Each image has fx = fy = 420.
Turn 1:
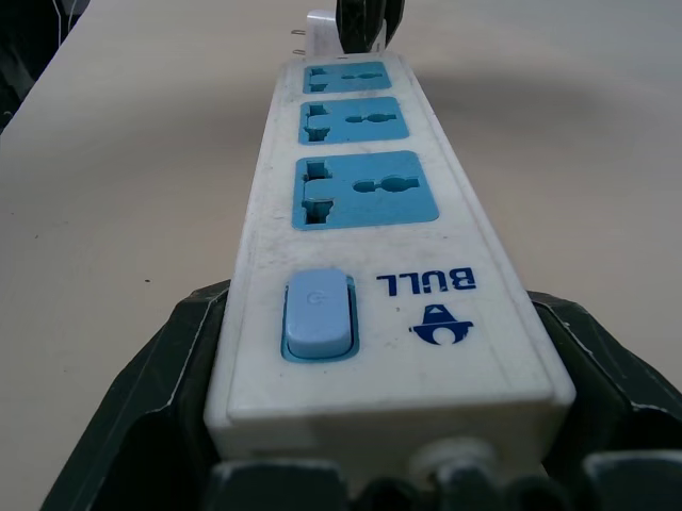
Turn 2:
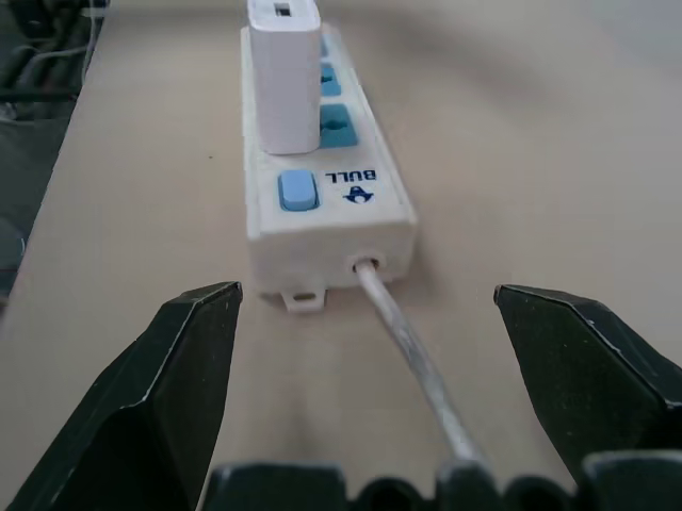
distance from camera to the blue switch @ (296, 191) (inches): 5.7
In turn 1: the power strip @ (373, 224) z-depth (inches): 3.4
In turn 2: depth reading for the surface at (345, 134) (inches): 6.9
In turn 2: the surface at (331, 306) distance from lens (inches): 6.4
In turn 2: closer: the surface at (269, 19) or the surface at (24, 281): surface at (269, 19)
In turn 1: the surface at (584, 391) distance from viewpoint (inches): 2.4
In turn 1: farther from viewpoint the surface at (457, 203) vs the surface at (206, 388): surface at (457, 203)
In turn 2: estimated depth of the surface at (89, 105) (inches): 9.8
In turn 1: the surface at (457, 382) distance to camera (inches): 2.4
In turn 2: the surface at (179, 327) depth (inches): 2.7
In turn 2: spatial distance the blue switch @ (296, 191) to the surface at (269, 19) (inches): 2.2
